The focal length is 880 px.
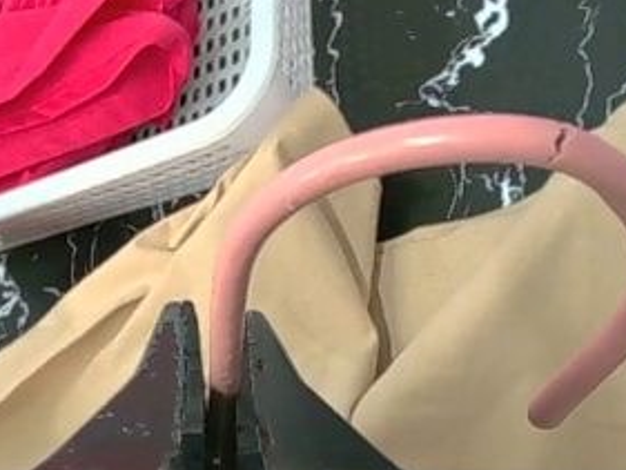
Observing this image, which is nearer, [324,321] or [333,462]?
[333,462]

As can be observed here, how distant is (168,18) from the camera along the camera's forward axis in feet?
1.551

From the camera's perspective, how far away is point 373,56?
0.461 metres

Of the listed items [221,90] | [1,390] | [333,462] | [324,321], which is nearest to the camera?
[333,462]

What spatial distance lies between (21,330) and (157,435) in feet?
1.566

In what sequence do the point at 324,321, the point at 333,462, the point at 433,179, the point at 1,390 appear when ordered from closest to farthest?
1. the point at 333,462
2. the point at 324,321
3. the point at 433,179
4. the point at 1,390

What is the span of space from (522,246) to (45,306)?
0.317 m

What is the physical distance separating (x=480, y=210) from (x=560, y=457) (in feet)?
0.384

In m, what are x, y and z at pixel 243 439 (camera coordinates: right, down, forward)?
(-0.007, 0.021, 0.092)

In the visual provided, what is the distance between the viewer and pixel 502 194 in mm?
398

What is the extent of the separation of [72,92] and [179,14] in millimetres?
85

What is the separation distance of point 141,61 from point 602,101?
23.8cm

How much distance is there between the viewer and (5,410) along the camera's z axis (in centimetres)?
44.9

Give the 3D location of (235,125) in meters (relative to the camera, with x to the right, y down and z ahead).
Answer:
(-0.032, -0.045, 0.355)

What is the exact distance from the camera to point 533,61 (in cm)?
41.2

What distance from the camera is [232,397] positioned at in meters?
0.106

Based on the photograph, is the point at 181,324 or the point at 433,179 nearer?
the point at 181,324

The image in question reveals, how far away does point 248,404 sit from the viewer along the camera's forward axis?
101mm

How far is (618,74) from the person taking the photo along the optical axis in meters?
0.388

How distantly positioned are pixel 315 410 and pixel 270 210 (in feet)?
0.085

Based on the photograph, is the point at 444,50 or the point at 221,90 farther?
the point at 221,90

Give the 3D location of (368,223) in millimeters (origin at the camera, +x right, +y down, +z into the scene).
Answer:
(24, -5, 401)

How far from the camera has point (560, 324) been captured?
0.332 m
